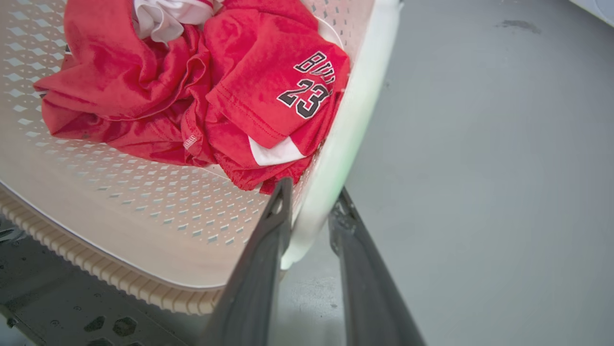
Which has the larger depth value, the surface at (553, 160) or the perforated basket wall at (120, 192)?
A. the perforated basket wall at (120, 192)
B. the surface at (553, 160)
B. the surface at (553, 160)
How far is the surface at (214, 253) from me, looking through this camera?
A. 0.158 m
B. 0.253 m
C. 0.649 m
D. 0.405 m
A. 0.158 m
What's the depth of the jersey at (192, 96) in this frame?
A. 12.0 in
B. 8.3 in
B. 8.3 in
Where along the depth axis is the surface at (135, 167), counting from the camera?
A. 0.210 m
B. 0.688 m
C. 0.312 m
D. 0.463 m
A. 0.210 m
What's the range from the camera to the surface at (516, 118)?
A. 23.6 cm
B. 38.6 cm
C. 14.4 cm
A. 23.6 cm
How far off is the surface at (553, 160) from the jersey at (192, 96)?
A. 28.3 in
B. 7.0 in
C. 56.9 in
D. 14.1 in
D. 14.1 in
